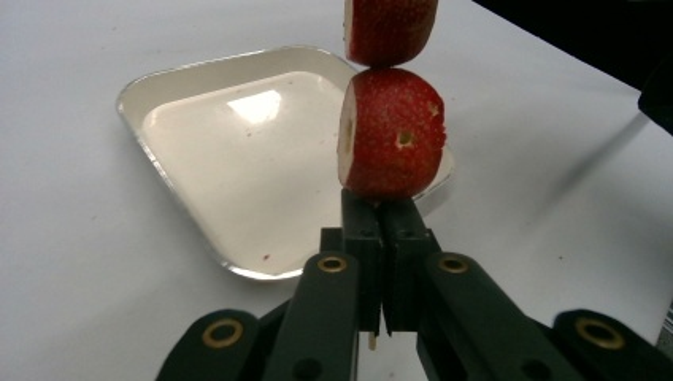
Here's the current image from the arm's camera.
distance camera pixel <49, 340>
12.0 cm
Say the depth of the white table @ <72, 262>.
13.8 cm
what is distance of pixel <148, 210> to the camera
16.1 cm
How much distance separates the camera from pixel <438, 365>?
6.7 cm
